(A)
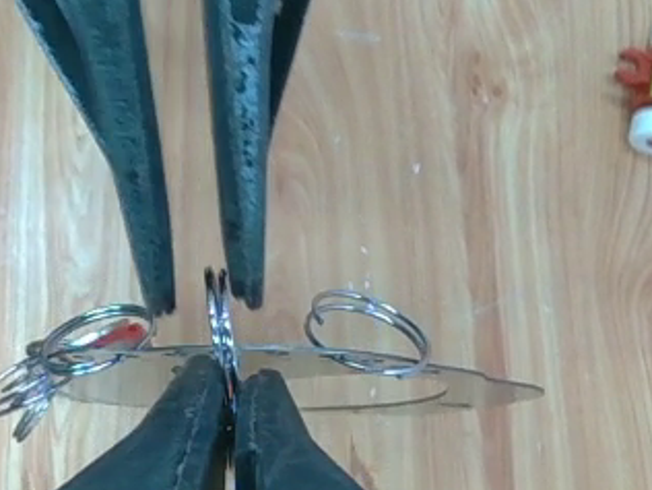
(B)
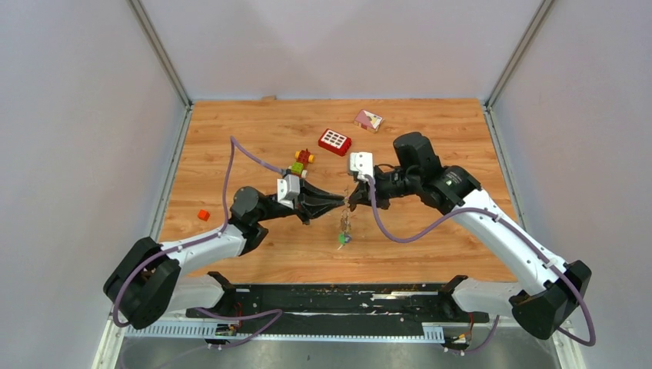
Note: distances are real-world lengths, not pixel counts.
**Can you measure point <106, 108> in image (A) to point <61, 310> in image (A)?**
roughly 0.277 m

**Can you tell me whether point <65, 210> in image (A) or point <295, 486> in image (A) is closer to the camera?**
Point <295, 486> in image (A) is the nearer one.

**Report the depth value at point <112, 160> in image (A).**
It's 0.125 m away.

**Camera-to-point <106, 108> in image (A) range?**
0.122 m, roughly.

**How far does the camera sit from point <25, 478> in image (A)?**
Point <25, 478> in image (A) sits about 0.364 m away.

